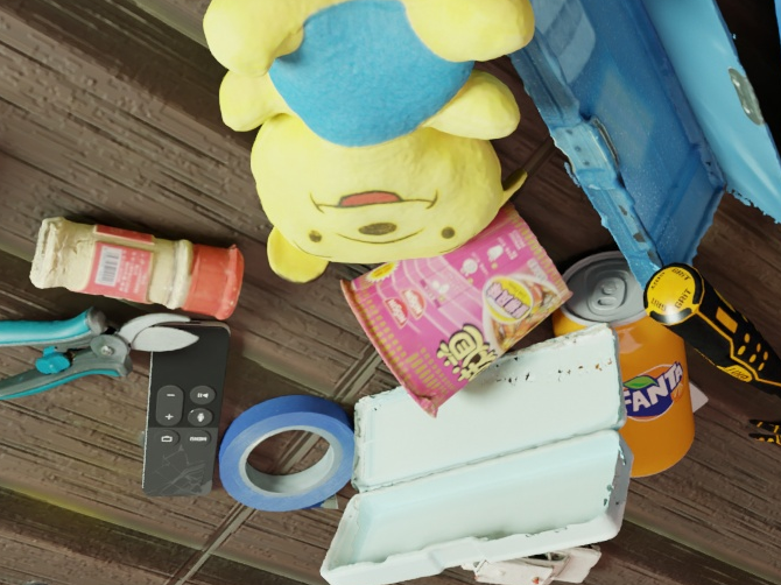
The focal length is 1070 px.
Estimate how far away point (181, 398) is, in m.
0.677
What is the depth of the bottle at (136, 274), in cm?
58.9
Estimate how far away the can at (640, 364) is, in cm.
69.4
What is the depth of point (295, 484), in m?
0.710
